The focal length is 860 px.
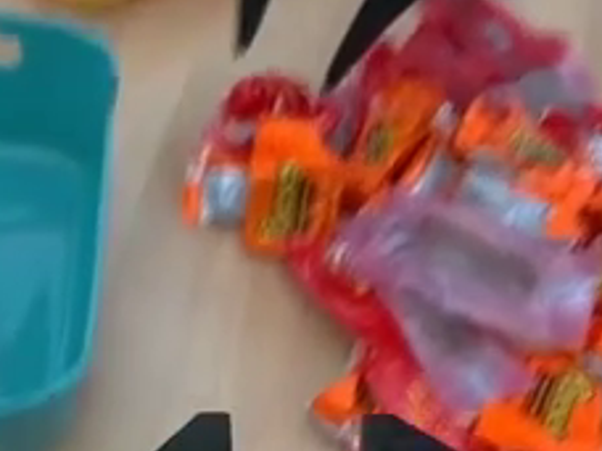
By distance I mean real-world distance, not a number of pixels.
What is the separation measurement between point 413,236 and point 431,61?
15.1cm

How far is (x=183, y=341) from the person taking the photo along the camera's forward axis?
396mm

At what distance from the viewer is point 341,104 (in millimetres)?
496

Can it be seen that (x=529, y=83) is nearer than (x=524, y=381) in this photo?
No

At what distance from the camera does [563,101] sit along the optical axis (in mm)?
540

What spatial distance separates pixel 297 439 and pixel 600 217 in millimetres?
200

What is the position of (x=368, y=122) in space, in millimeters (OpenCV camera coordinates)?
(35, -55, 475)

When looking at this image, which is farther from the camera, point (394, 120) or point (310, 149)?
point (394, 120)

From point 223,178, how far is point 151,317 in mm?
84

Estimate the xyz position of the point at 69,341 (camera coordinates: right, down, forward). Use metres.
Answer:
(-0.104, 0.052, 0.375)

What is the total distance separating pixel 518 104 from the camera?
1.638 feet

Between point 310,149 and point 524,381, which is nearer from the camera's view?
point 524,381

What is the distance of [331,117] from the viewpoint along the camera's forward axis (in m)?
0.477

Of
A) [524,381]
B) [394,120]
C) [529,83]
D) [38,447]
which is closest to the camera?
[38,447]

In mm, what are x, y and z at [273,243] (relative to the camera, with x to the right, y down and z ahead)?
(-15, 10, 427)

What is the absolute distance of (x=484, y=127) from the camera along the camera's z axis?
1.563 feet

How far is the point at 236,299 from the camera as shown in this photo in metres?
0.417

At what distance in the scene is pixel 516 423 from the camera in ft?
1.224

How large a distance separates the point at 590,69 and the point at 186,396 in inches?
14.09

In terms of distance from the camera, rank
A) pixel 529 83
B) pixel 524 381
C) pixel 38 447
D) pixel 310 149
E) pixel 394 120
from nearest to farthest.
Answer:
1. pixel 38 447
2. pixel 524 381
3. pixel 310 149
4. pixel 394 120
5. pixel 529 83

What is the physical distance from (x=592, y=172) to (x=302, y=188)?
171 mm

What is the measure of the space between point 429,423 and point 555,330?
0.078 metres

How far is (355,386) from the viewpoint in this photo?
1.230ft
